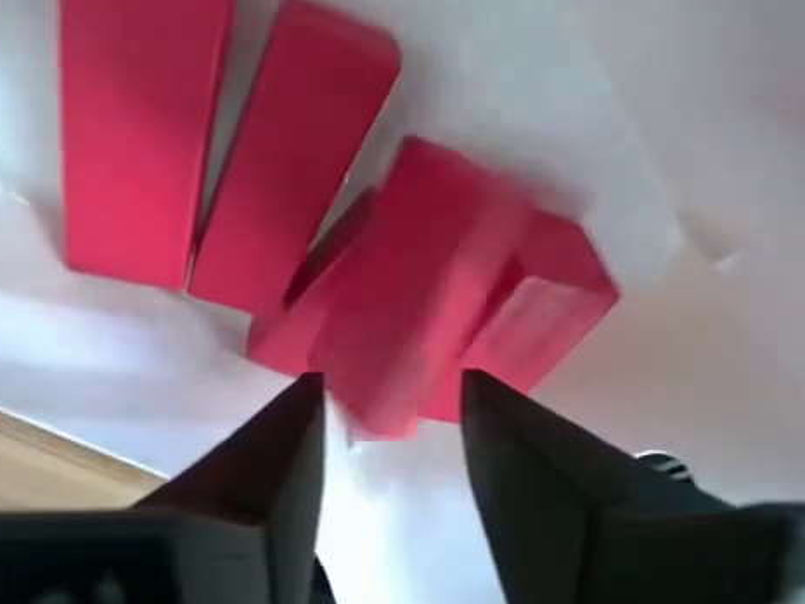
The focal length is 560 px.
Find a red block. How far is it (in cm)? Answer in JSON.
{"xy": [144, 30], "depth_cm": 10.0}
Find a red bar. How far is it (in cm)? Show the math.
Pixel: (431, 251)
Opposite edges: (353, 416), (475, 165)
Apparent size = sqrt((475 - 353)**2 + (416 - 165)**2) = 279 px
True size ~ 5.8 cm
Distance from the camera = focal length * true size / apparent size = 560 * 5.8 / 279 = 11.6 cm
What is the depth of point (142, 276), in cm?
14.1
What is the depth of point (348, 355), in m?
0.125
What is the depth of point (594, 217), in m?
0.155
